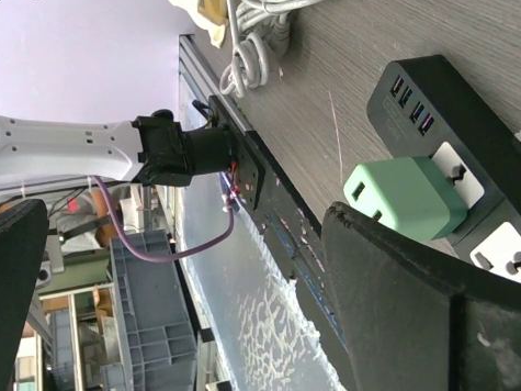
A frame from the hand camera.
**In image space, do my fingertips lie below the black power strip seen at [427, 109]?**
Yes.

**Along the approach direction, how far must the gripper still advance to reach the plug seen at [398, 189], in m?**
0.054 m.

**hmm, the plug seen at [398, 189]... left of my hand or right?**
Should be right.

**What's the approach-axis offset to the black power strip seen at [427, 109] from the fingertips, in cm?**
9.7 cm from the fingertips.

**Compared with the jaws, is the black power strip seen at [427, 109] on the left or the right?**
Right.

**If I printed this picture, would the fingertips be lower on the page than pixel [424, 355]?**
No.

